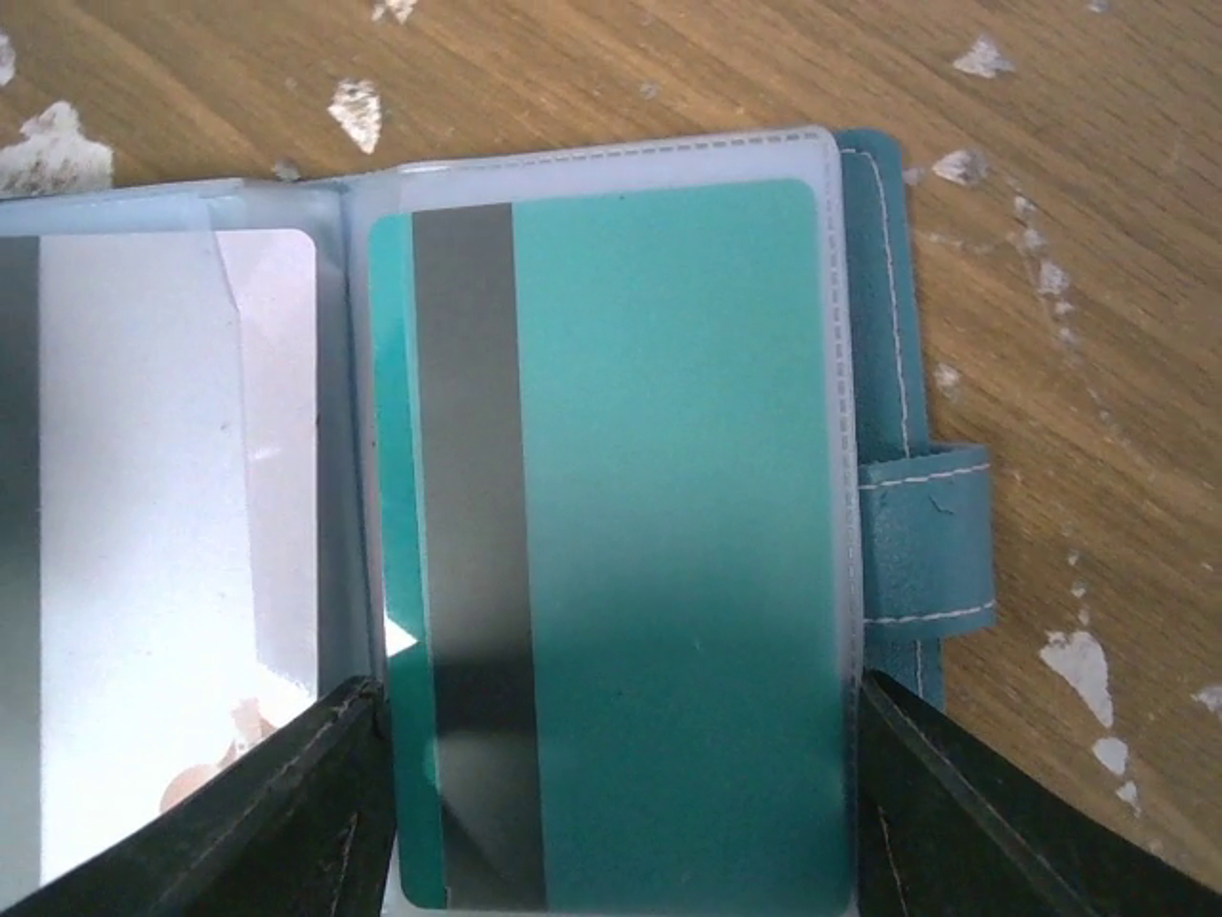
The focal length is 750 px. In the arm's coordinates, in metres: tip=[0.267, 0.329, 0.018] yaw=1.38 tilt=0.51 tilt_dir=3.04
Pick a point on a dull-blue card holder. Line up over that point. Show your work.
Dull-blue card holder: pixel (927, 497)
Going straight down, the gripper lands at: (617, 718)
Gap right in the picture ≈ 0.037 m
Gap up in the picture ≈ 0.028 m
Picture right, in the arm's axes = (cos(yaw), sin(yaw)) = (cos(1.38), sin(1.38)) = (0.190, 0.982)
Picture up, in the arm's axes = (-sin(yaw), cos(yaw)) = (-0.982, 0.190)
Move = gap right × picture right + gap up × picture up = 0.037 × (0.190, 0.982) + 0.028 × (-0.982, 0.190) = (-0.020, 0.042) m
Goal = tip + move = (0.267, 0.329) + (-0.020, 0.042) = (0.247, 0.371) m
Distance to move = √((-0.020)² + 0.042²) = 0.047 m
Lined up before moving (within 0.02 m)? 0.047 ≥ 0.02, so no
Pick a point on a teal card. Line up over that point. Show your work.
Teal card: pixel (613, 505)
Going straight down, the gripper lands at: (617, 718)
Gap right in the picture ≈ 0.001 m
Gap up in the picture ≈ 0.028 m
Picture right, in the arm's axes = (cos(yaw), sin(yaw)) = (cos(1.38), sin(1.38)) = (0.190, 0.982)
Picture up, in the arm's axes = (-sin(yaw), cos(yaw)) = (-0.982, 0.190)
Move = gap right × picture right + gap up × picture up = 0.001 × (0.190, 0.982) + 0.028 × (-0.982, 0.190) = (-0.027, 0.006) m
Goal = tip + move = (0.267, 0.329) + (-0.027, 0.006) = (0.240, 0.335) m
Distance to move = √((-0.027)² + 0.006²) = 0.028 m
Lined up before moving (within 0.02 m)? 0.028 ≥ 0.02, so no
